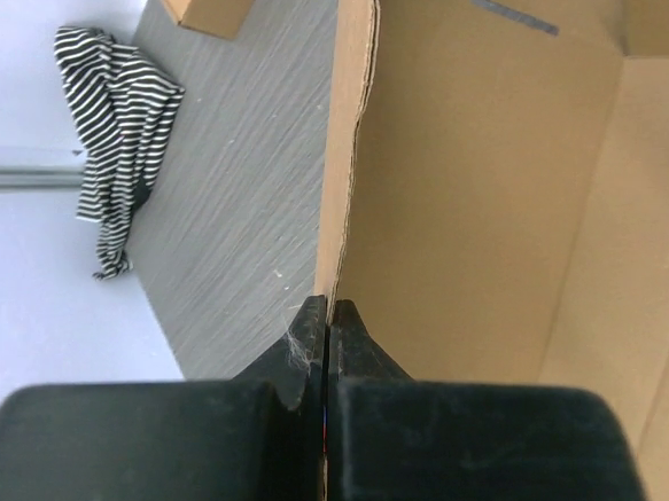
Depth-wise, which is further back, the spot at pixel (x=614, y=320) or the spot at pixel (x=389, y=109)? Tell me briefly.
The spot at pixel (x=614, y=320) sits farther back.
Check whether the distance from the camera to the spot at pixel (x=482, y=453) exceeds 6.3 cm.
no
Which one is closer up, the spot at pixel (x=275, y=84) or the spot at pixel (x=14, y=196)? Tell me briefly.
The spot at pixel (x=275, y=84) is closer.
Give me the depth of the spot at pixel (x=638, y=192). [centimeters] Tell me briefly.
About 22.1 cm from the camera.
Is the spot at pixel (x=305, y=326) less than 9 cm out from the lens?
no
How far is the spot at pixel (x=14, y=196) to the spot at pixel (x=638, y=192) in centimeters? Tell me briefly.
approx 75.7 cm
